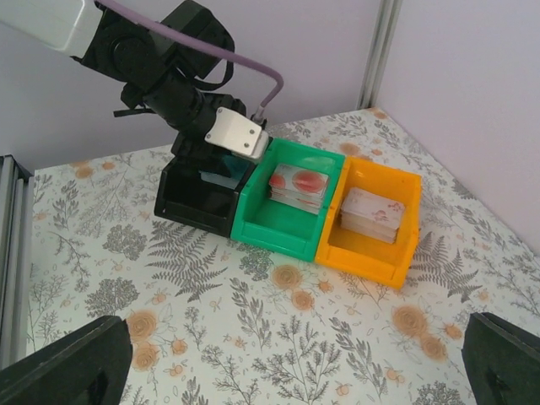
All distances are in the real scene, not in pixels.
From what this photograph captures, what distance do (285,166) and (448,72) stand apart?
337 mm

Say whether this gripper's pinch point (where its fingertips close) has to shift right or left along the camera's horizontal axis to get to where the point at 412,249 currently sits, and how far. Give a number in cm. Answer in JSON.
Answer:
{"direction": "right", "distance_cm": 17.5}

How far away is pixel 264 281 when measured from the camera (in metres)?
0.495

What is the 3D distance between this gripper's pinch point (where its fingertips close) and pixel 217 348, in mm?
369

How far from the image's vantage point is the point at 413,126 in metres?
0.744

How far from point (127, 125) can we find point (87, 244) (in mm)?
259

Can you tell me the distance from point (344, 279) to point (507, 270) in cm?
25.3

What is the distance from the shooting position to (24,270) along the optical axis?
1.635 ft

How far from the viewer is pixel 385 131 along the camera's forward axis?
0.762 meters

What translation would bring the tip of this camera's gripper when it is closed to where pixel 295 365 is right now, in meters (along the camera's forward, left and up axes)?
(0.322, -0.022, -0.155)

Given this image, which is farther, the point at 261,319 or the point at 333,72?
the point at 333,72

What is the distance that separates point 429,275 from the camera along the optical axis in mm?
508

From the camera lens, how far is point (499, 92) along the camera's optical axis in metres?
0.540

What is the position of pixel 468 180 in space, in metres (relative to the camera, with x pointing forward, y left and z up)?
(0.640, -0.364, 0.041)

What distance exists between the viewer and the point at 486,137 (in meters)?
0.582

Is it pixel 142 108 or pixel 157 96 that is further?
pixel 142 108

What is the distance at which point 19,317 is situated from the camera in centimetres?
45.1

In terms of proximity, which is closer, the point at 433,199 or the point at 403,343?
the point at 403,343

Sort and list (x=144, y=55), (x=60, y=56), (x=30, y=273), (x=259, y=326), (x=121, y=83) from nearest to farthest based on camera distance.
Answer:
(x=144, y=55) → (x=259, y=326) → (x=30, y=273) → (x=60, y=56) → (x=121, y=83)

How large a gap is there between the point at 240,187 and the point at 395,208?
237mm

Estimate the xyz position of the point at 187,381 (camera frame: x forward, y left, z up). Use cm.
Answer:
(40.3, 9.0, -19.8)

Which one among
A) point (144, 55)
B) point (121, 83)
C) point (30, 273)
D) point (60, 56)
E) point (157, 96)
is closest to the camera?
point (144, 55)

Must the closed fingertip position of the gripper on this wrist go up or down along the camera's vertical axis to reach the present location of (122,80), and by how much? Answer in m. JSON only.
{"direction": "up", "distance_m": 0.164}

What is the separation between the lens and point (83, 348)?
8.0 cm

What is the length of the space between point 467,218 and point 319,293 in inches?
11.94

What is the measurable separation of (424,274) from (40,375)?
0.521 meters

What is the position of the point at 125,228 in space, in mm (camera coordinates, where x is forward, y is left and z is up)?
(553, 215, -39)
